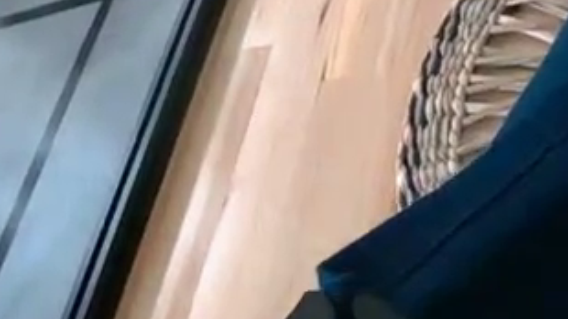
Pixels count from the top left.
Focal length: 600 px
From the look of it, pixel (345,28) is 373 millimeters from the camera.
Straight-line distance, pixel (345,28) to pixel (99,44): 2034 millimeters.
In camera coordinates, pixel (378,312) has a depth of 93 millimeters.
Along the camera's viewing axis, pixel (112,132) is 1929 millimeters out.
The distance from the camera to pixel (15,59) is 2551 millimeters.
